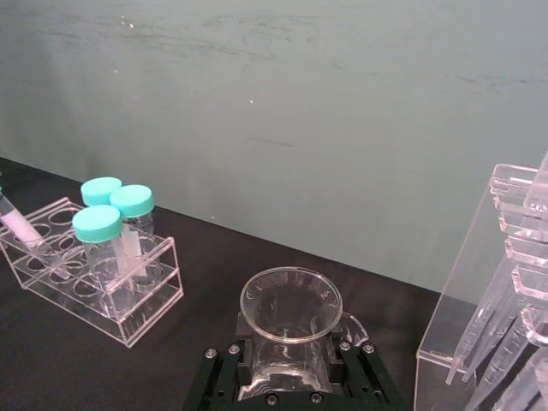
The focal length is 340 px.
depth to pixel (378,45): 58.6 cm
pixel (443,384) distance from viewpoint: 27.2 cm
depth at pixel (92,80): 91.9 cm
